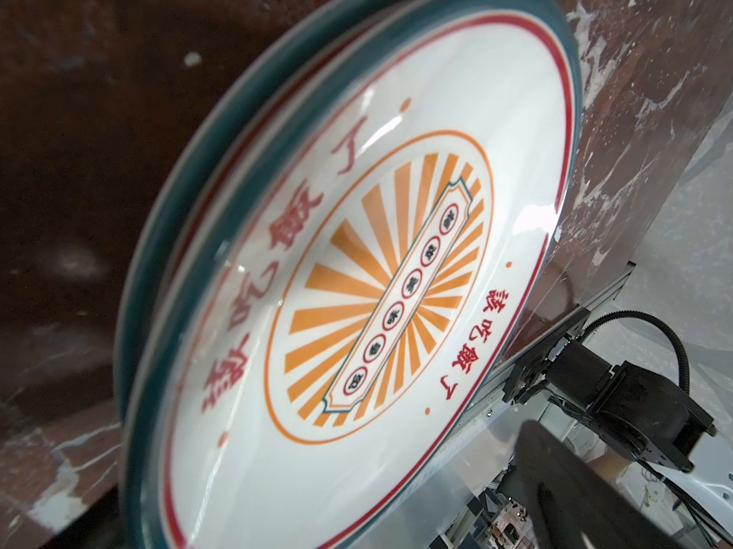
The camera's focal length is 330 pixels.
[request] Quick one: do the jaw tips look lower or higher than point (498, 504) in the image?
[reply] higher
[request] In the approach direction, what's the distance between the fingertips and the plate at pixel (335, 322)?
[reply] 1.1 inches
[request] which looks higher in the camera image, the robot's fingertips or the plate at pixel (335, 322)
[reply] the plate at pixel (335, 322)
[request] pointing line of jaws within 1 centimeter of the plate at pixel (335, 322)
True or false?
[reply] false
